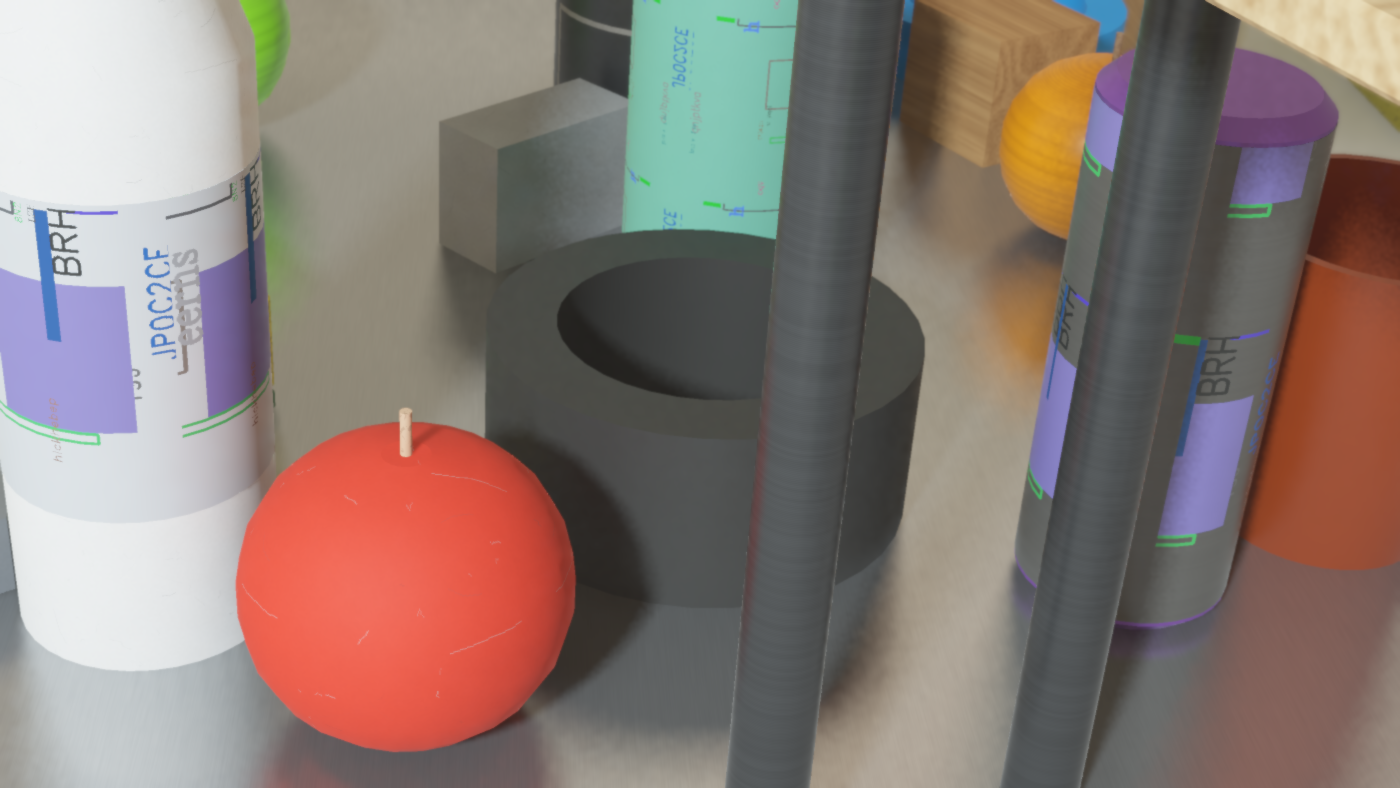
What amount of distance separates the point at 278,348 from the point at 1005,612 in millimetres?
227

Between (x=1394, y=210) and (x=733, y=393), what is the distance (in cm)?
18.4

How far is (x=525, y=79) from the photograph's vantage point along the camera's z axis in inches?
30.39

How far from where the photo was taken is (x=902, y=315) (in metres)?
0.518

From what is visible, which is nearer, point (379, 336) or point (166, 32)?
point (166, 32)

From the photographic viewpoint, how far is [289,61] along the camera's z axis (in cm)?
77.2

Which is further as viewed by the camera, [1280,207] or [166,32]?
[1280,207]

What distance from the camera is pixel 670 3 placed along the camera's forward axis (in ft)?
1.812

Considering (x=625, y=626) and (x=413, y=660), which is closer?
(x=413, y=660)

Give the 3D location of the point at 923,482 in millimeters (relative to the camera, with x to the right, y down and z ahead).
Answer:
(60, 24, 539)

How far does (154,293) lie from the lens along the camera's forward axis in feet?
1.325

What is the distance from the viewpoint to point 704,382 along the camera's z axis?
559 millimetres

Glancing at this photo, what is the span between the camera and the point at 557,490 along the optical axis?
0.480 meters

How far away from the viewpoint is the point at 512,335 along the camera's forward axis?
49.5 centimetres

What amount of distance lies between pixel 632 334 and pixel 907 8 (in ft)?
1.007

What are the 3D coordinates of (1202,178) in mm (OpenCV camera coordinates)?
(89, -38, 351)

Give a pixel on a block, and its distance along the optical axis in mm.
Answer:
(982,65), 713 mm

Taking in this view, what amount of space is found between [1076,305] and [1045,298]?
0.184 meters
